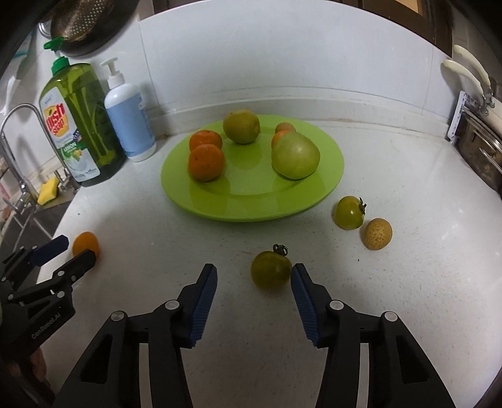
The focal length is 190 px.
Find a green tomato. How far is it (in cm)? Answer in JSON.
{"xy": [270, 270], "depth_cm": 12.3}
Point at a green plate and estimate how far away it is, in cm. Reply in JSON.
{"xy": [251, 207], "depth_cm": 17.2}
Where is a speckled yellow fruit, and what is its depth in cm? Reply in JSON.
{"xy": [376, 234], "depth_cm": 13.5}
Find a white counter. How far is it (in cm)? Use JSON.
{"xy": [392, 298], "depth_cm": 11.7}
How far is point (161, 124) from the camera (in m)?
0.31
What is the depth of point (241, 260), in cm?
15.4
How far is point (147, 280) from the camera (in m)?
0.15
